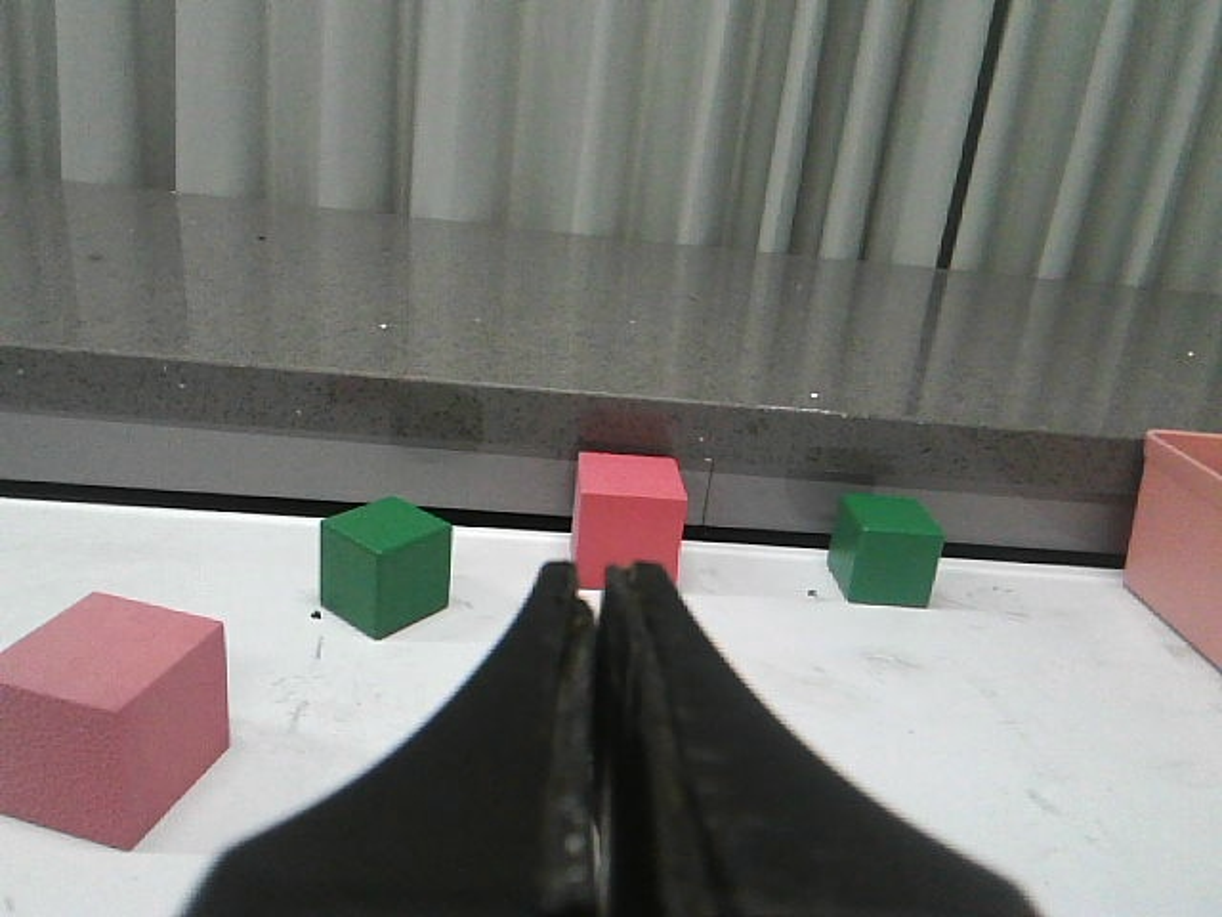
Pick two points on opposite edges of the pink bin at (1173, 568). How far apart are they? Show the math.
Physical size ≈ 11.8 cm
Edges: (1173, 432), (1173, 625)
Apparent size = 625 - 432 = 193 px
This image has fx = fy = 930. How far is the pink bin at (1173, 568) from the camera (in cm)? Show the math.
Distance from the camera = focal length × physical size / apparent size = 930 × 11.8 / 193 = 56.9 cm
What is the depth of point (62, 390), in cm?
55.0
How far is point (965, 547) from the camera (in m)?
0.626
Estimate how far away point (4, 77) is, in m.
1.088
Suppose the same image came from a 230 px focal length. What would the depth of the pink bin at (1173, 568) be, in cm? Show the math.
Distance from the camera = focal length × physical size / apparent size = 230 × 11.8 / 193 = 14.1 cm
